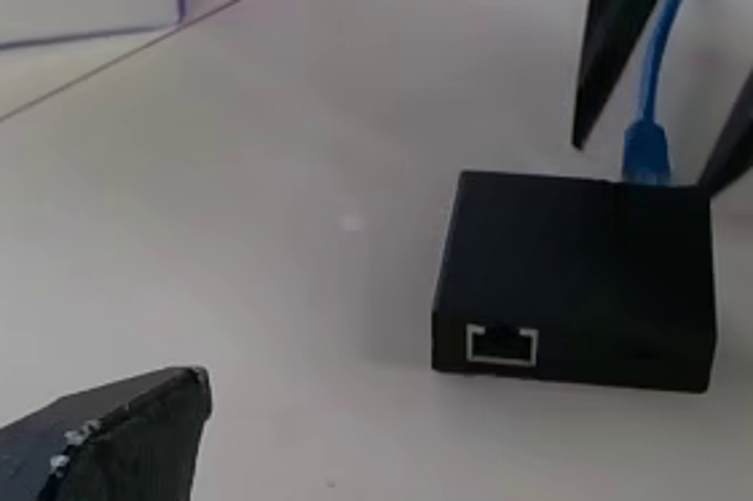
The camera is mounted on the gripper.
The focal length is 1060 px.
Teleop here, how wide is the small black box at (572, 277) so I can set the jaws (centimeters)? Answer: 5.0 centimeters
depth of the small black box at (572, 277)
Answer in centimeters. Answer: 19.5 centimeters
